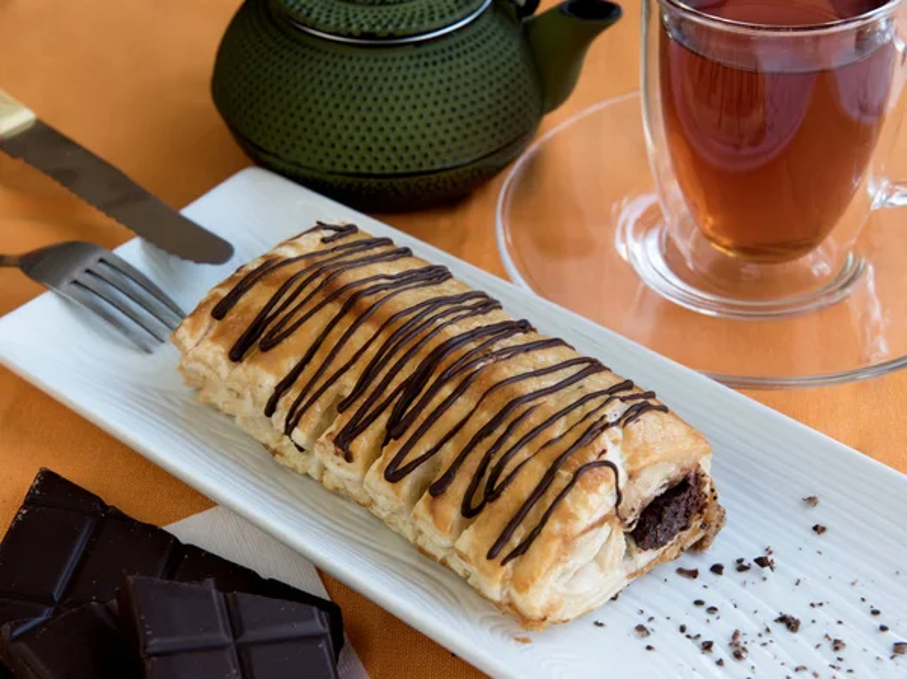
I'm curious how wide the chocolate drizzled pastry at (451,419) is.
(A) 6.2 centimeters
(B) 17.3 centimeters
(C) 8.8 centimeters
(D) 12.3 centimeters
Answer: (A)
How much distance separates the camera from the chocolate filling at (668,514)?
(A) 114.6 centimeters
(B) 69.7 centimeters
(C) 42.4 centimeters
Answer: (C)
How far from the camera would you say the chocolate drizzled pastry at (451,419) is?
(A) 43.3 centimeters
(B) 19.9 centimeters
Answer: (A)
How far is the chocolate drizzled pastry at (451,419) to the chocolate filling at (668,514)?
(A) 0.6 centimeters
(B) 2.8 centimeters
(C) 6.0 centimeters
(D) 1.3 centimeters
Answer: (C)
